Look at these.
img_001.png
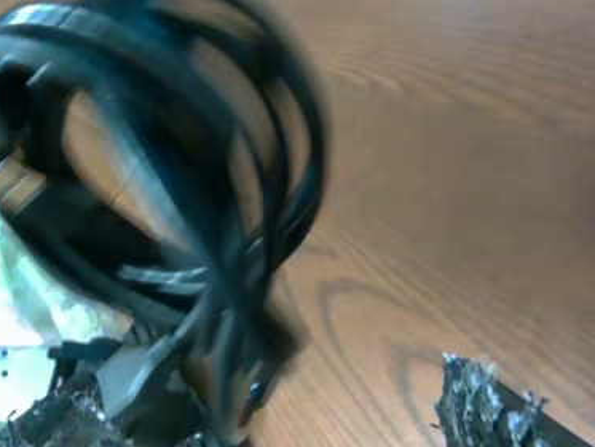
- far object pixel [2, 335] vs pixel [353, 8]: Pixel [2, 335].
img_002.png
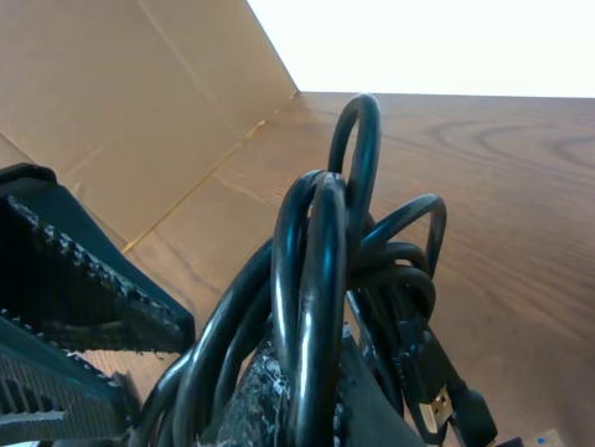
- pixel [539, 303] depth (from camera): 40.7 cm.
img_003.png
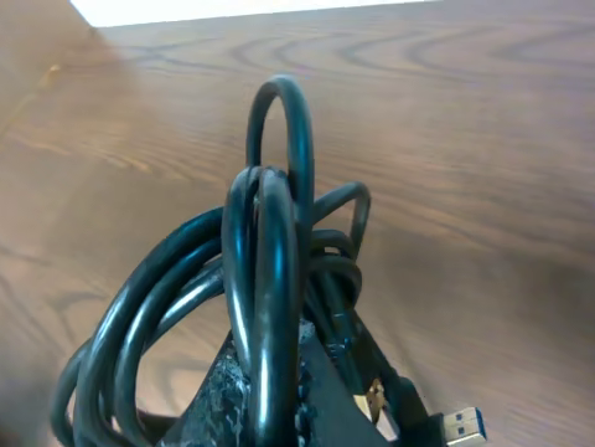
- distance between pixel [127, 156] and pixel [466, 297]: 51.8 cm.
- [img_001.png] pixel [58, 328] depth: 102.9 cm.
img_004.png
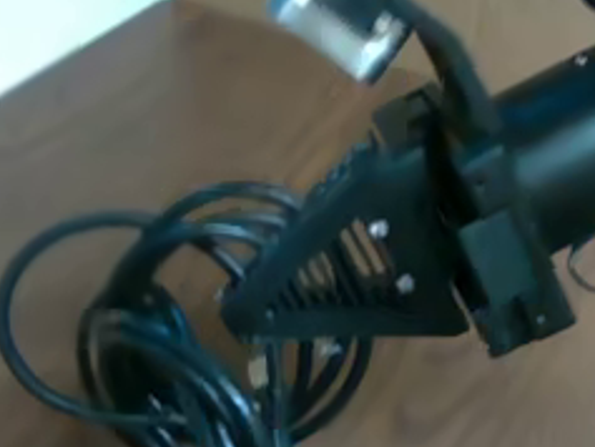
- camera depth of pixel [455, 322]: 25.9 cm.
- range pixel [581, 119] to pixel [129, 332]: 15.9 cm.
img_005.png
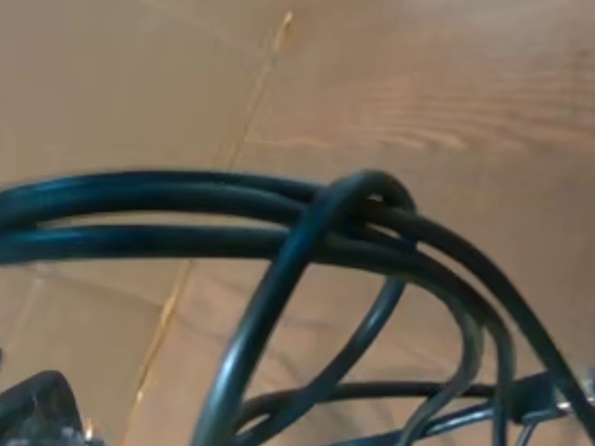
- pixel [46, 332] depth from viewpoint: 98.2 cm.
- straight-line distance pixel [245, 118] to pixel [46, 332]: 39.0 cm.
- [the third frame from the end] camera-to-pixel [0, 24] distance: 77.5 cm.
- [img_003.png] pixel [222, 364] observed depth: 7.6 cm.
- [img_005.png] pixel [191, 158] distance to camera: 102.7 cm.
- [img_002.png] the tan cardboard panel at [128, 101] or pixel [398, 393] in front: Pixel [398, 393].
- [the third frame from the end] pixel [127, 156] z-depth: 61.6 cm.
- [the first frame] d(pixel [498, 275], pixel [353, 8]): 46.6 cm.
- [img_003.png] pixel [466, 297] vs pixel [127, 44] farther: Pixel [127, 44].
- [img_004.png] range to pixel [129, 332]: 27.4 cm.
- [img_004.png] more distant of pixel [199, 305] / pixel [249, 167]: Pixel [249, 167].
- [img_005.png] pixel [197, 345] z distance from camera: 92.1 cm.
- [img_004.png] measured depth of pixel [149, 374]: 28.2 cm.
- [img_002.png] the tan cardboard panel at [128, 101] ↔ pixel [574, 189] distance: 84.4 cm.
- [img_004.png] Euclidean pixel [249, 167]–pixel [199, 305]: 20.4 cm.
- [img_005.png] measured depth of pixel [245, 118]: 104.9 cm.
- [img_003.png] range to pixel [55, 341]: 47.8 cm.
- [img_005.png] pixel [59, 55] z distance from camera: 93.6 cm.
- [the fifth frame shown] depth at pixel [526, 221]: 50.0 cm.
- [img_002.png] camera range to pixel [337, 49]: 87.0 cm.
